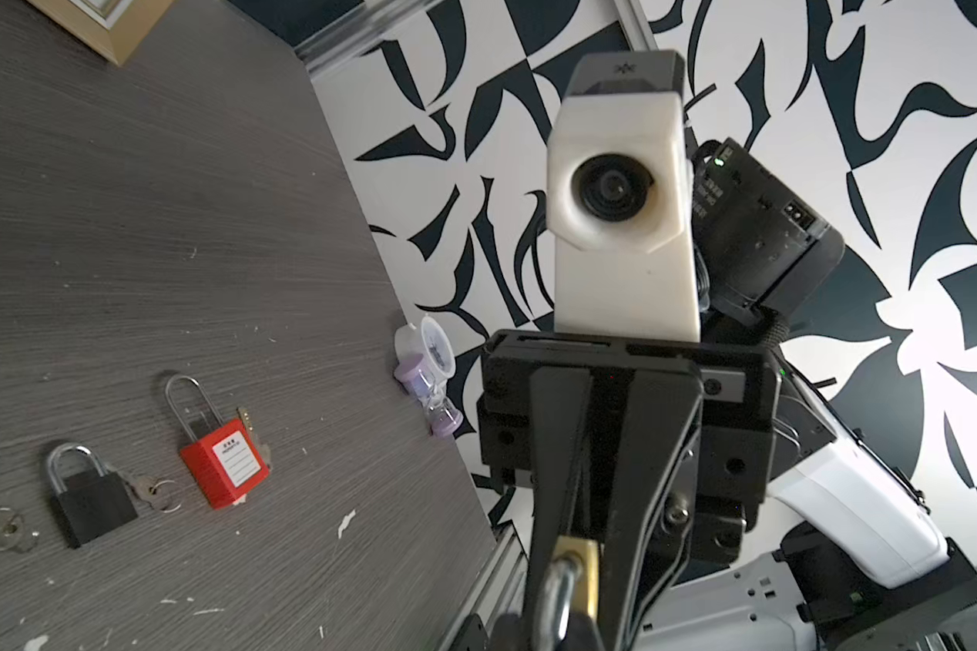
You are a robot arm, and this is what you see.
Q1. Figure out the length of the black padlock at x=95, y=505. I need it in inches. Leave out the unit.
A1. 2.1

